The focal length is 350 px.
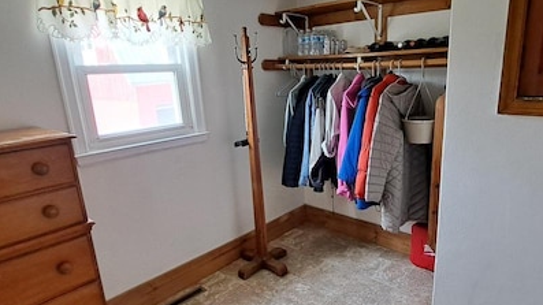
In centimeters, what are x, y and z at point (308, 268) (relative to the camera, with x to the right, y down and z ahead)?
(28, 84, 245)

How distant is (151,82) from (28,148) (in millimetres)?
969

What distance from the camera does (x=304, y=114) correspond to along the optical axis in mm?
2484

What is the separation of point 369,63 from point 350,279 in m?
1.44

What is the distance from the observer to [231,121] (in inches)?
99.3

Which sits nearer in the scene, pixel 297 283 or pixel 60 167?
pixel 60 167

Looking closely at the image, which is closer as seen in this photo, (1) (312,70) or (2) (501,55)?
(2) (501,55)

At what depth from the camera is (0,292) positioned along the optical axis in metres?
1.28

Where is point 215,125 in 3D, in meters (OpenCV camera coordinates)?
(-0.37, -0.18, 2.44)

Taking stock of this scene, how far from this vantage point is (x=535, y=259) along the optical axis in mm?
1173

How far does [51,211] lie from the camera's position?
4.45ft

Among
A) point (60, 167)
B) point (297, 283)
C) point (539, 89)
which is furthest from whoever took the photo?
point (297, 283)

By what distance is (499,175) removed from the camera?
1.21 m

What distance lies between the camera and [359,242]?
2.77 m

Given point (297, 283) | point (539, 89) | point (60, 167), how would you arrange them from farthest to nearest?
point (297, 283) → point (60, 167) → point (539, 89)

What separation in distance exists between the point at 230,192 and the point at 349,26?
1508mm

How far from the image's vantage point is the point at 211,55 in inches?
92.7

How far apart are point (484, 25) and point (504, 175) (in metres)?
0.54

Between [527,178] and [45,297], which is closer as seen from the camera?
[527,178]

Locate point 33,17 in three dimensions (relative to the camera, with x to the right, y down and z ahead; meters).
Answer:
(-1.05, -0.60, 1.69)

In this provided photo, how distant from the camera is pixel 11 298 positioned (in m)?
1.30

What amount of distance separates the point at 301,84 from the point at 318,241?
1.29 m

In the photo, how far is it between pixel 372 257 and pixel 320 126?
3.53 feet
